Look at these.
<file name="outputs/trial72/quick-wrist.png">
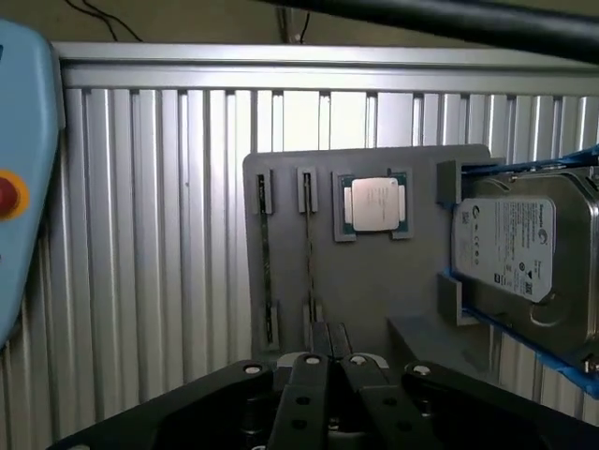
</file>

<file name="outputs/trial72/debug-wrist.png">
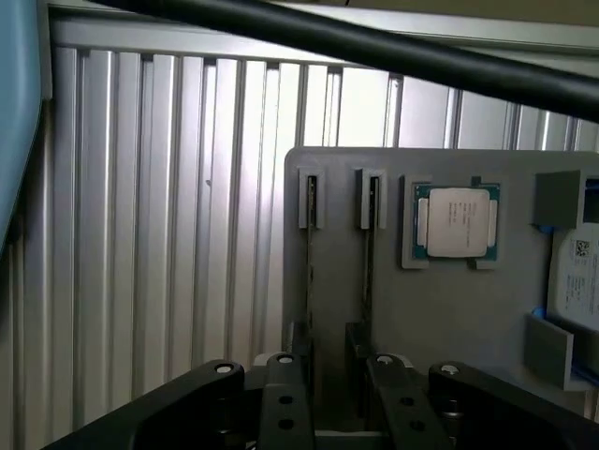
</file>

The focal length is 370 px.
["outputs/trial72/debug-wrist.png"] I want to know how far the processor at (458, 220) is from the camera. 8.8 inches.
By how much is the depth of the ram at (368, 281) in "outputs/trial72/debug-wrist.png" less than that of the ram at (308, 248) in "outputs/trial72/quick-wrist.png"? 3.0 inches.
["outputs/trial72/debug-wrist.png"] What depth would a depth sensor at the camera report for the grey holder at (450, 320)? 9.5 inches.
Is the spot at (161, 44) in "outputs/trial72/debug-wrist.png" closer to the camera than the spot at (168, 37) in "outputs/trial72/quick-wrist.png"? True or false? True.
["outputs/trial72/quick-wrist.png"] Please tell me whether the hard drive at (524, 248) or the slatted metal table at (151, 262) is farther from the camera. The slatted metal table.
